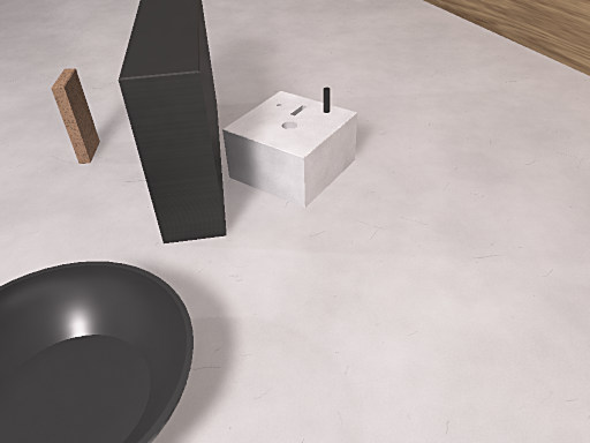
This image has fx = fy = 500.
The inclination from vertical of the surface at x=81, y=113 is 0 degrees.
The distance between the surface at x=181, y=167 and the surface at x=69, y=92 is 15 cm.
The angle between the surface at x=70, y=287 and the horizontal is 56 degrees.
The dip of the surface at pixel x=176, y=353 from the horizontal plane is 53 degrees.
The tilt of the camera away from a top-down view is 50 degrees.
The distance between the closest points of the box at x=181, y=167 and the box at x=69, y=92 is 6 cm.
